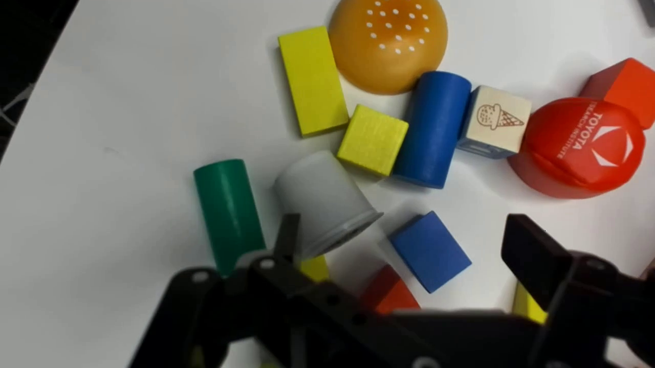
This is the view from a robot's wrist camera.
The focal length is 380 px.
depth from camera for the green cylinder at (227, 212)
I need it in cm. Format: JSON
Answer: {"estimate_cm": 19.8}
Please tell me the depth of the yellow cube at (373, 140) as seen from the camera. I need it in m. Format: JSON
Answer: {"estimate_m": 0.212}
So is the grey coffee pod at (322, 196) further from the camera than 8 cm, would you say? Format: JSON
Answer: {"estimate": true}
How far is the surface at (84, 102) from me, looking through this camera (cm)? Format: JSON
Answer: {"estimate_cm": 22.8}
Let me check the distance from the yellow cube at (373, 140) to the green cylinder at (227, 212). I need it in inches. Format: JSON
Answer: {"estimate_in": 3.5}
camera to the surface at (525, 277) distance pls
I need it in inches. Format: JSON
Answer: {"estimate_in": 5.6}
